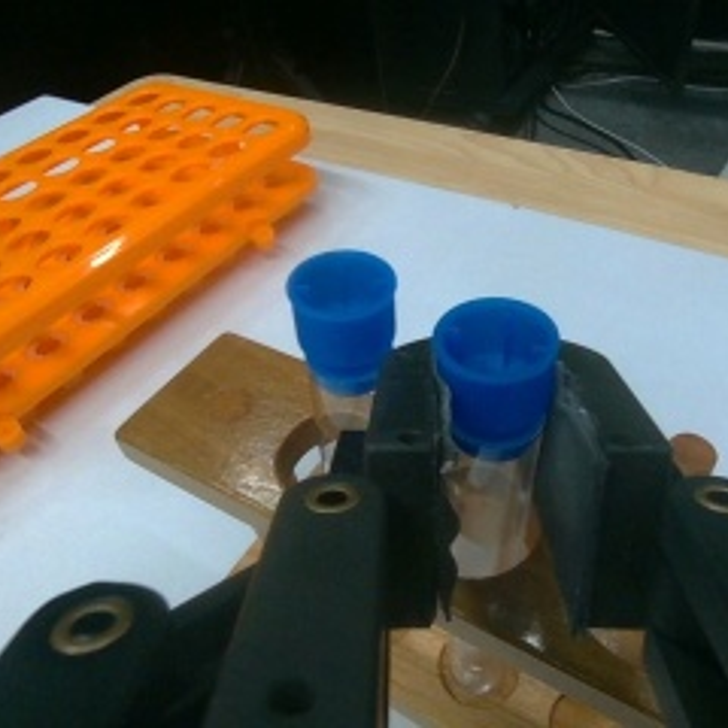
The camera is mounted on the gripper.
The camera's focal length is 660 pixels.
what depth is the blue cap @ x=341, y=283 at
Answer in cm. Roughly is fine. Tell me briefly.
The z-distance from the camera to the blue cap @ x=341, y=283 is 9 cm.
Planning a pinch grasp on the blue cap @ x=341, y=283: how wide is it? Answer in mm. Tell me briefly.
Edge to edge, the blue cap @ x=341, y=283 spans 12 mm.
